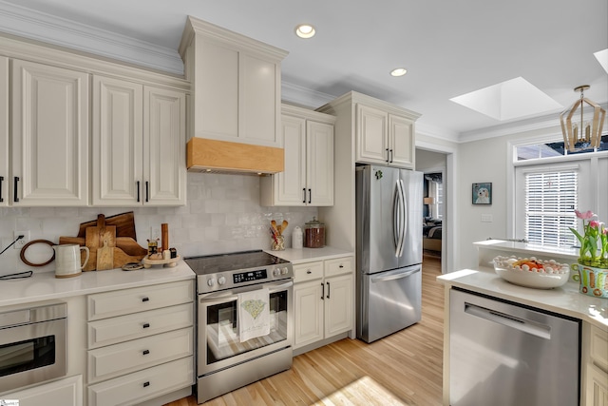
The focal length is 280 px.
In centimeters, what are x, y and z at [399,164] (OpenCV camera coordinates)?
(112, -46, 325)

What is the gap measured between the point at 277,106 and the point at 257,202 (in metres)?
0.99

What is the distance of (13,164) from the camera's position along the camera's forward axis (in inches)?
65.8

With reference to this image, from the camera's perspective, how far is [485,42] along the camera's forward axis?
7.24 ft

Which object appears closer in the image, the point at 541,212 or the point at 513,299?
the point at 513,299

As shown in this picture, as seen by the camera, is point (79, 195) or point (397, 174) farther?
point (397, 174)

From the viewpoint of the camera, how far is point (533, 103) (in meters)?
3.85

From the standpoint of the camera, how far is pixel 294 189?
279 cm

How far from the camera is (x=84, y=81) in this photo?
6.05 ft

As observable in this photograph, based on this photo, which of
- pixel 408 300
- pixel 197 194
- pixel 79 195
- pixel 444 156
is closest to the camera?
pixel 79 195

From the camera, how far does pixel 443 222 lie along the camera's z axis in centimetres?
524

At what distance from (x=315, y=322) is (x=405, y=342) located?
0.98m

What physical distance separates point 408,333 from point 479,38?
2.83 m

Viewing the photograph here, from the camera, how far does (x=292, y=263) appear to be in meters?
2.35

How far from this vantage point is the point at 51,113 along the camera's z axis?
1.77 metres

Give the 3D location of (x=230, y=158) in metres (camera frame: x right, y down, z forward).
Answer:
(-0.58, -0.35, 2.18)

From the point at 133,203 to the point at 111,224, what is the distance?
1.20 feet

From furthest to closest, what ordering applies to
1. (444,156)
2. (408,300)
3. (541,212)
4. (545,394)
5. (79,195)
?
1. (444,156)
2. (541,212)
3. (408,300)
4. (79,195)
5. (545,394)

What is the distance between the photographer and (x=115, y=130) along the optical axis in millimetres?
1961

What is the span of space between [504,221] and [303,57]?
415 centimetres

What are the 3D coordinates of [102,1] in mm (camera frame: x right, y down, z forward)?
(-1305, -1302, 1782)

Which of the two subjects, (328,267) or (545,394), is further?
(328,267)

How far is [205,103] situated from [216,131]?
0.73 ft
